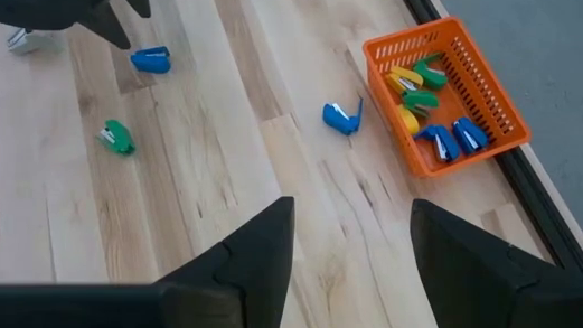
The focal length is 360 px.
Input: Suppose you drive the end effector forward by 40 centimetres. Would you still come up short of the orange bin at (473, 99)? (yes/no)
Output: no
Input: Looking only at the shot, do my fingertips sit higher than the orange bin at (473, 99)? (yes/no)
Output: No.
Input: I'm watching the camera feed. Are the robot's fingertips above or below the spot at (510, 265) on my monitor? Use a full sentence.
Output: The robot's fingertips appear above the spot at (510, 265) in the photo.
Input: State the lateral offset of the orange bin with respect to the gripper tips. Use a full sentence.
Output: With respect to the gripper tips, the lateral displacement of the orange bin is 15.5 centimetres right.
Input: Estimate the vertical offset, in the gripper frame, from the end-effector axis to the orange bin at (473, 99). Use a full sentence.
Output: The gripper's vertical error to the orange bin at (473, 99), expressed in its own frame, is 3.0 centimetres down.
